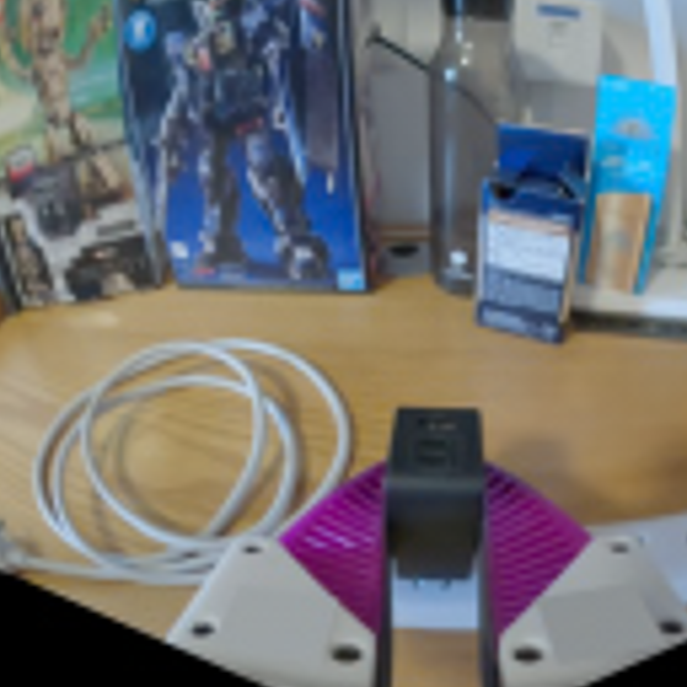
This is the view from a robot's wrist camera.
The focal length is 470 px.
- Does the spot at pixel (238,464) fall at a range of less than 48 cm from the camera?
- yes
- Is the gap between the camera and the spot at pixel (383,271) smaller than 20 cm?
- no
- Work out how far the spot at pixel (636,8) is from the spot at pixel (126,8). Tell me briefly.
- 47.9 cm or so.
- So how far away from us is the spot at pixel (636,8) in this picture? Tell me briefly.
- About 31.1 cm from the camera.
